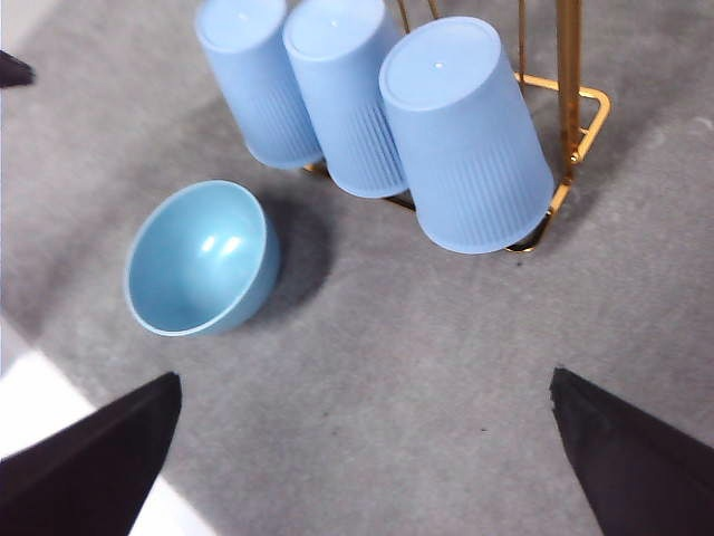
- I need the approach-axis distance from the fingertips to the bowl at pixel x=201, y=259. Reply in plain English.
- The approach depth from the fingertips to the bowl at pixel x=201, y=259 is about 28.0 centimeters.
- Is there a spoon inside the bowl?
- No, the bowl is empty.
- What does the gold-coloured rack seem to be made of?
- Metal wire
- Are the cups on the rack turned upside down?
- Yes, they are upside down.
